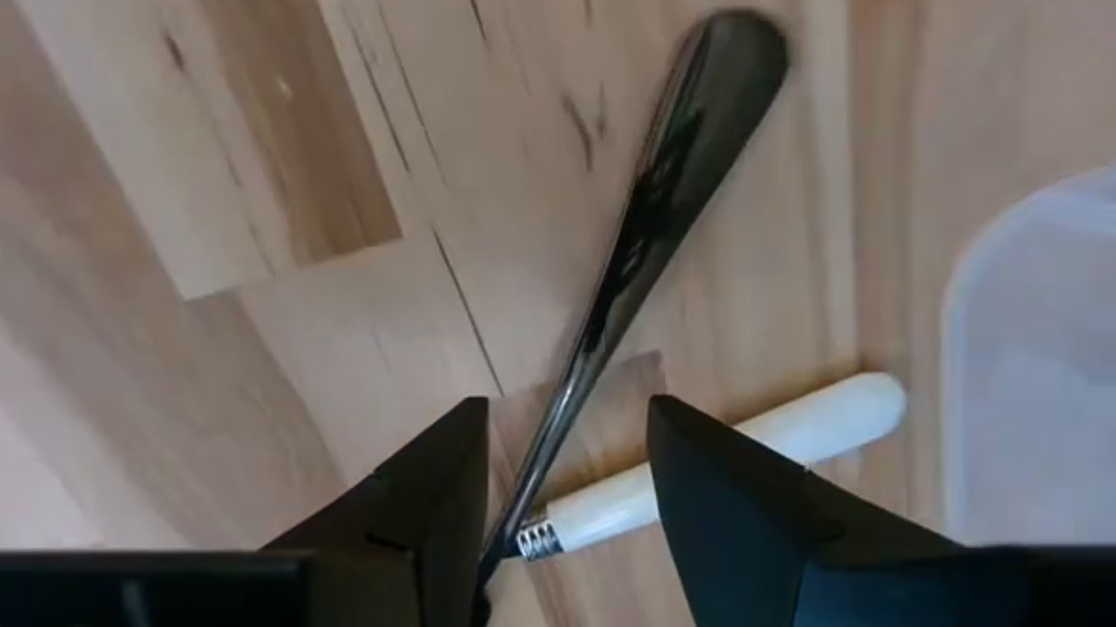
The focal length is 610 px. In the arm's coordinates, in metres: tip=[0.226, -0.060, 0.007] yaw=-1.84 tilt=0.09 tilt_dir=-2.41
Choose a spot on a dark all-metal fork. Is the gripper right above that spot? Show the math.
Dark all-metal fork: pixel (638, 258)
Spot straight below the gripper: (561, 378)
Error right in the picture ≈ 0.015 m
Error up in the picture ≈ 0.026 m
Picture right, in the arm's axes = (cos(yaw), sin(yaw)) = (cos(-1.84), sin(-1.84)) = (-0.266, -0.964)
Picture up, in the arm's axes = (-sin(yaw), cos(yaw)) = (0.964, -0.266)
Move = error right * picture right + error up * picture up = 0.015 * (-0.266, -0.964) + 0.026 * (0.964, -0.266) = (0.021, -0.021) m
Goal = tip + move = (0.226, -0.060) + (0.021, -0.021) = (0.247, -0.081) m
Distance to move = sqrt(0.021^2 + (-0.021)^2) = 0.030 m
Lined up (within 0.02 m)? 0.030 >= 0.02, so no
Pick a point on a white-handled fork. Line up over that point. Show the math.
White-handled fork: pixel (832, 418)
Spot straight below the gripper: (561, 378)
Error right in the picture ≈ 0.063 m
Error up in the picture ≈ -0.015 m
Picture right, in the arm's axes = (cos(yaw), sin(yaw)) = (cos(-1.84), sin(-1.84)) = (-0.266, -0.964)
Picture up, in the arm's axes = (-sin(yaw), cos(yaw)) = (0.964, -0.266)
Move = error right * picture right + error up * picture up = 0.063 * (-0.266, -0.964) + (-0.015) * (0.964, -0.266) = (-0.031, -0.057) m
Goal = tip + move = (0.226, -0.060) + (-0.031, -0.057) = (0.195, -0.117) m
Distance to move = sqrt((-0.031)^2 + (-0.057)^2) = 0.065 m
Lined up before moving (within 0.02 m)? 0.065 >= 0.02, so no
